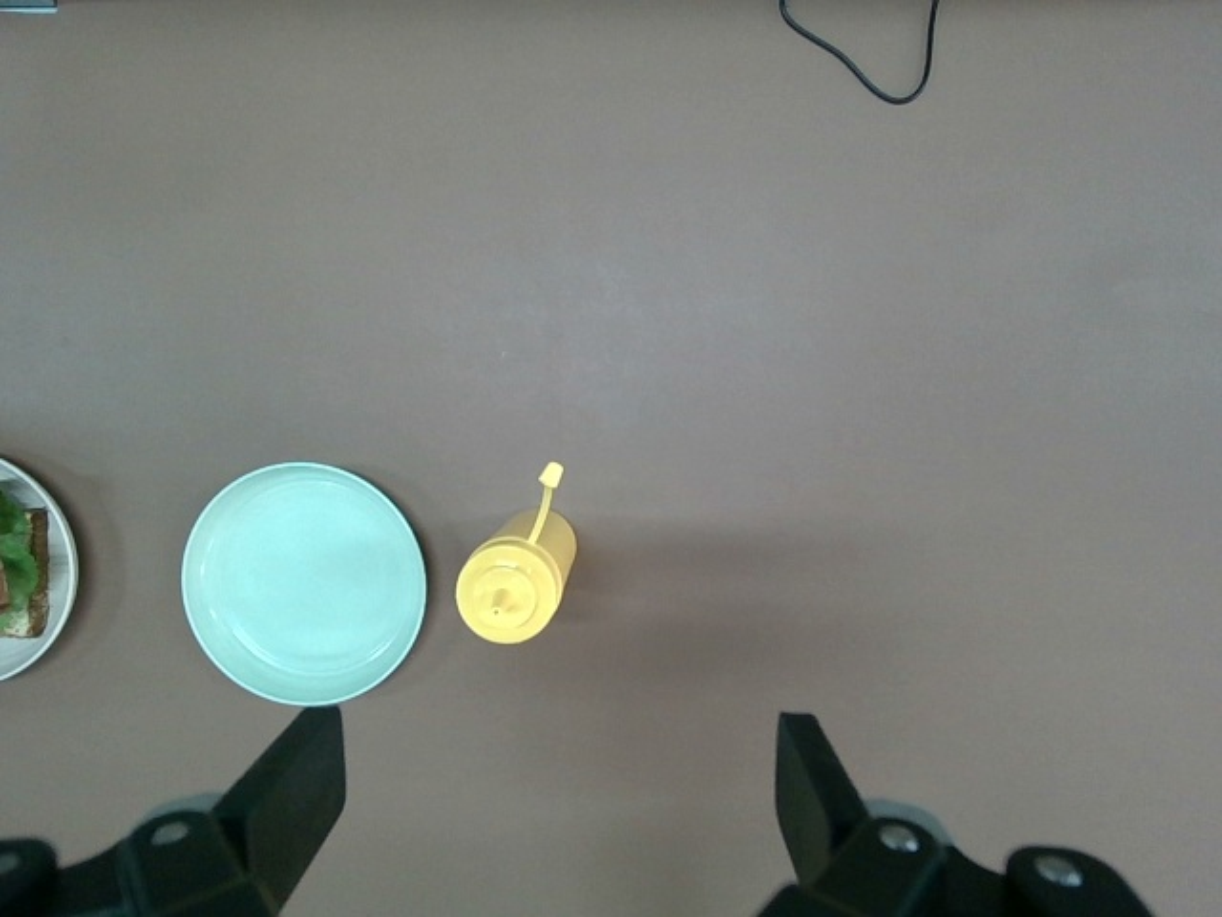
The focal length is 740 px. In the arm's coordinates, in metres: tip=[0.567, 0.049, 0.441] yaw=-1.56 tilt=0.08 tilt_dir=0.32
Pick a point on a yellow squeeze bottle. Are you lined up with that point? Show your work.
Yellow squeeze bottle: at (510, 583)
Going straight down, the gripper lands at: (610, 512)
Offset right in the picture ≈ -0.056 m
Offset up in the picture ≈ -0.023 m
Picture right, in the arm's axes = (cos(yaw), sin(yaw)) = (cos(-1.56), sin(-1.56)) = (0.011, -1.000)
Picture up, in the arm's axes = (-sin(yaw), cos(yaw)) = (1.000, 0.011)
Move = offset right * picture right + offset up * picture up = -0.056 * (0.011, -1.000) + (-0.023) * (1.000, 0.011) = (-0.024, 0.056) m
Goal = tip + move = (0.567, 0.049) + (-0.024, 0.056) = (0.543, 0.105) m
Length of the move = sqrt((-0.024)^2 + 0.056^2) = 0.061 m
Lined up (within 0.02 m)? 0.061 >= 0.02, so no
